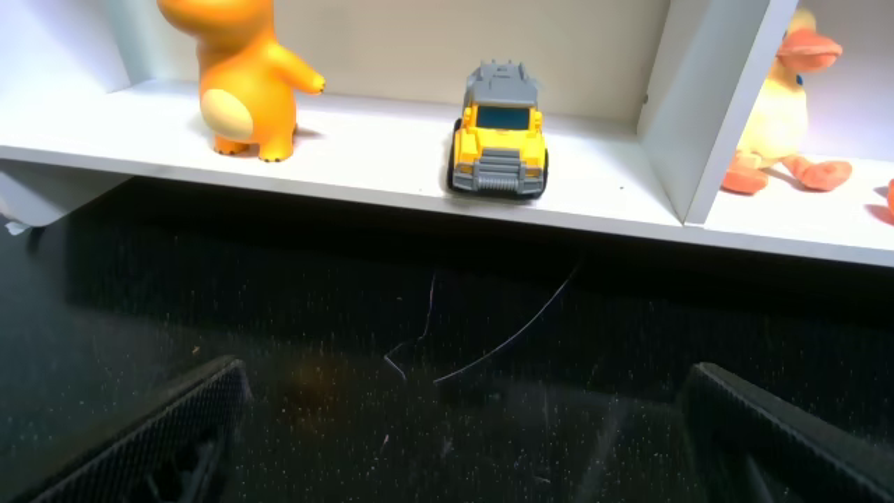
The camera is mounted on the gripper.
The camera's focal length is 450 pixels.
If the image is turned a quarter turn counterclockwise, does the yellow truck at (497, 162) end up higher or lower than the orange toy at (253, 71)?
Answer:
higher
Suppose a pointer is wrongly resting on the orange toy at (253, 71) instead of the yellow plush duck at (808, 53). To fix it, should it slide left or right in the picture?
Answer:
right
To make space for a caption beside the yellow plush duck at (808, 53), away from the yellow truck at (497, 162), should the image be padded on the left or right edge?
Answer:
right
